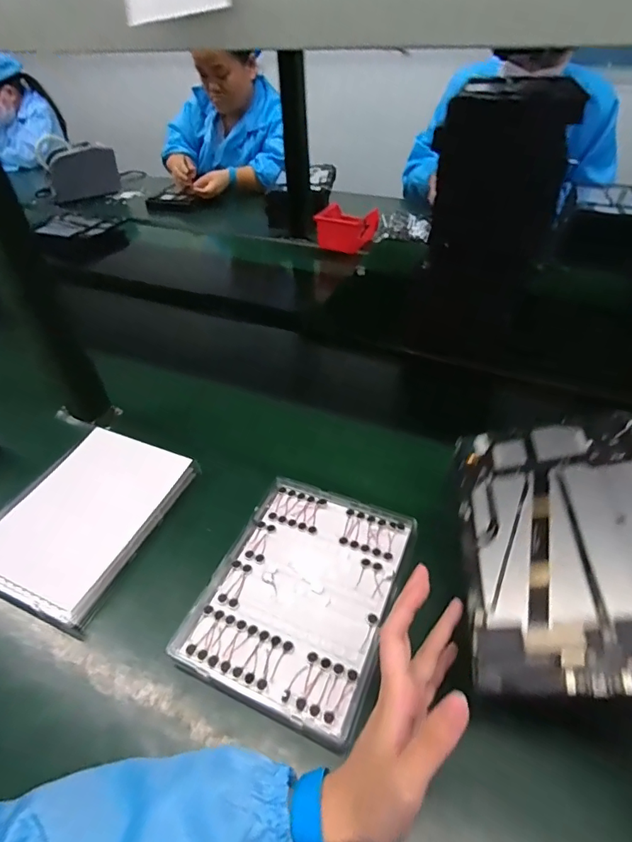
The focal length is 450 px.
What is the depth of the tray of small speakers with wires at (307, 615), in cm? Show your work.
Edge pixels: (331, 493), (260, 711)
Real span: about 21.9 cm
Apparent span = sqrt((331 - 260)^2 + (711 - 493)^2) = 229 px
Distance = focal length * real span / apparent span = 450 * 21.9 / 229 = 43.0 cm
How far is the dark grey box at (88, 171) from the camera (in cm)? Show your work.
Edge pixels: (48, 180), (117, 165)
Real span: about 21.2 cm
Apparent span = sqrt((117 - 48)^2 + (180 - 165)^2) = 71 px
Distance = focal length * real span / apparent span = 450 * 21.2 / 71 = 134.4 cm
